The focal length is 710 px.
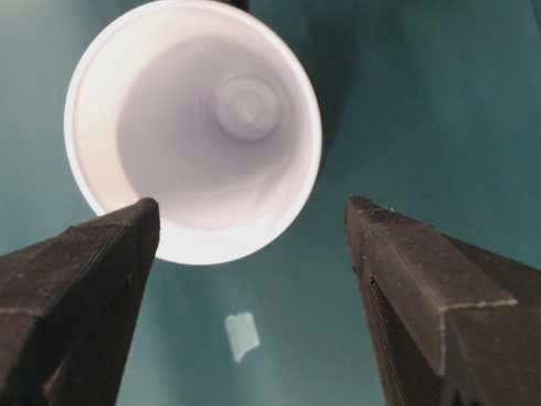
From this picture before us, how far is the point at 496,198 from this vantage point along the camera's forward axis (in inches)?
11.47

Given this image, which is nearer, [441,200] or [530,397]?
[530,397]

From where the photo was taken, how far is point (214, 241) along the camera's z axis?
0.232 m

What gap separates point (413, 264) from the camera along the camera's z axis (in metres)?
0.104

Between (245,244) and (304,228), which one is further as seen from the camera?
(304,228)

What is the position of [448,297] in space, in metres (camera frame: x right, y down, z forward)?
(0.023, 0.012, 0.091)

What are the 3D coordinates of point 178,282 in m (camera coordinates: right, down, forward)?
(-0.040, 0.034, 0.306)

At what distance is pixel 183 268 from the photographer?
30.6cm

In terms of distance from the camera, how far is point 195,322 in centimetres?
30.5

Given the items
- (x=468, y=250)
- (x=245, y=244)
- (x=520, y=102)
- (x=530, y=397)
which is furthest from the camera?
(x=520, y=102)

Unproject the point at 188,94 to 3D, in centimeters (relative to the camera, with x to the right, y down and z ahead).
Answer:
(-3.2, -4.2, 27.3)

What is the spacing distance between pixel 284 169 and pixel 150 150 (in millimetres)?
49

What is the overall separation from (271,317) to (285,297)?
0.034 ft

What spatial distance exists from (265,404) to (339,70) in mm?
144

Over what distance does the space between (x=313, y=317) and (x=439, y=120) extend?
0.097 metres

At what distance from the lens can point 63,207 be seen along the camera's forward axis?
0.312 metres

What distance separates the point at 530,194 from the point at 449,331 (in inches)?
8.71

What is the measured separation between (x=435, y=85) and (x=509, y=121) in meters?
0.033

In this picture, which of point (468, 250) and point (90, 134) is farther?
point (90, 134)

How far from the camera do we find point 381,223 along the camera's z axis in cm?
12.8

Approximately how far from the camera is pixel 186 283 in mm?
306

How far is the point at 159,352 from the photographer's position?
0.307m

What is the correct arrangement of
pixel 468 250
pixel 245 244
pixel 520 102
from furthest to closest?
pixel 520 102, pixel 245 244, pixel 468 250
